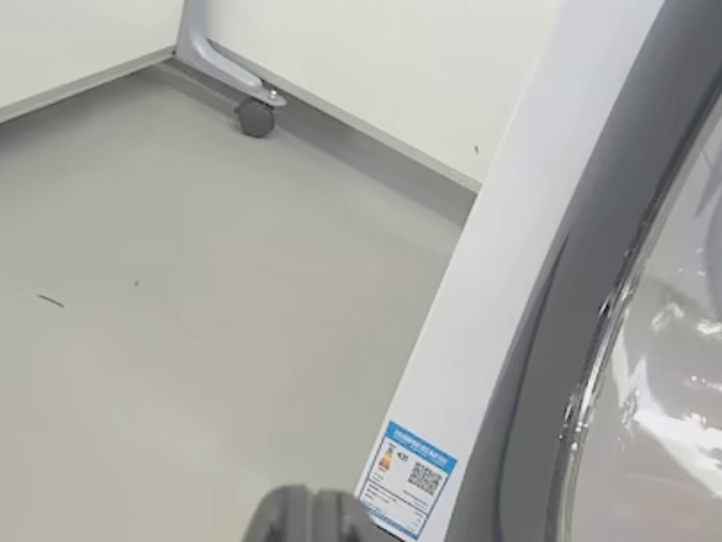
Give a pixel on the blue label sticker, and its distance along the optical axis in centimetres. (412, 476), 70.8 cm
Give me the range from the camera to pixel (102, 492). Use centimetres. Reply in plain English. Looks like 68.9 cm.
